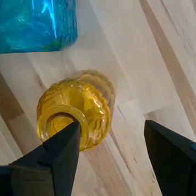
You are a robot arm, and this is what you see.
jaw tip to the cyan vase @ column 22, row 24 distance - 0.077 meters
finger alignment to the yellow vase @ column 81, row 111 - left by 0.021 meters; up by 0.003 meters
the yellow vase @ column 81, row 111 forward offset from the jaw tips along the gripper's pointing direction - 0.018 meters
